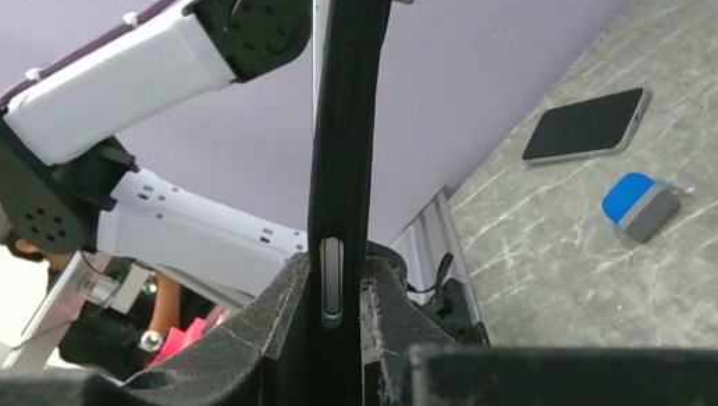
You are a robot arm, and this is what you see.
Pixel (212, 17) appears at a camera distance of 0.377 m.
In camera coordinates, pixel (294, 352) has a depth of 0.101 m.
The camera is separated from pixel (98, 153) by 0.482 m.
